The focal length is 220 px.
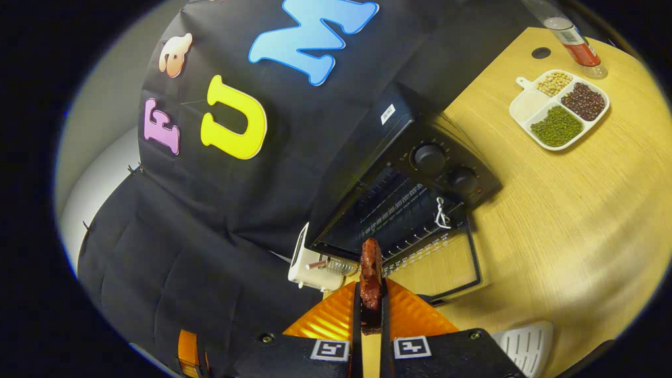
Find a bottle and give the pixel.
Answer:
[565,27]

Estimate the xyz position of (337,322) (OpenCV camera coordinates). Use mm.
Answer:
(-2, 72, 83)

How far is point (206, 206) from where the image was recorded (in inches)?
38.99

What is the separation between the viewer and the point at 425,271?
30.1 centimetres

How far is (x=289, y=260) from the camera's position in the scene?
1.098 metres

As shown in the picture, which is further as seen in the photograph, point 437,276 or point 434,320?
point 437,276

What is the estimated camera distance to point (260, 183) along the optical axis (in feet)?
2.721

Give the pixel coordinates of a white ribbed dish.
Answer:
(526, 342)

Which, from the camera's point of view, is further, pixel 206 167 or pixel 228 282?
pixel 228 282

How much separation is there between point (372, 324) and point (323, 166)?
0.657 meters

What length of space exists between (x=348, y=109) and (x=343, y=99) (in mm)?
37

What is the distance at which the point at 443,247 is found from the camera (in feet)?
0.945

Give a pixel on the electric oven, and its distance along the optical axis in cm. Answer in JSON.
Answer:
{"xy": [405, 195], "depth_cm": 40.6}

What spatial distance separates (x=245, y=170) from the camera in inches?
31.49

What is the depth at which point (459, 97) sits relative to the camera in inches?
17.38

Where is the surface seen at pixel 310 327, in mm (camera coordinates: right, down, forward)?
(-15, 72, 78)

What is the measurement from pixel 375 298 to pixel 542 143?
29.2cm

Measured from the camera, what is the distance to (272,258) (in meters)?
1.104

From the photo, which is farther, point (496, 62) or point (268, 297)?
point (268, 297)

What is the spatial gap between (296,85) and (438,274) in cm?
62.4
